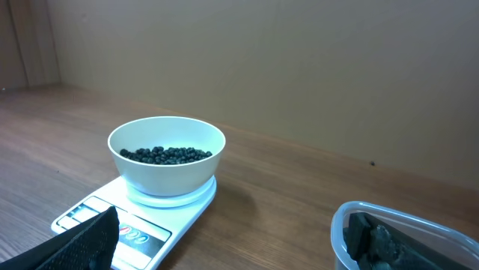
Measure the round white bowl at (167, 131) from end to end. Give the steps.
Actual size ~ 13.4 cm
Edge pixels: (113, 156), (220, 156)
Apparent size = 220 - 113 = 107 px
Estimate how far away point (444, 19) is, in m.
0.44
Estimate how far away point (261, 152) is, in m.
0.57
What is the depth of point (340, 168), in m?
0.54
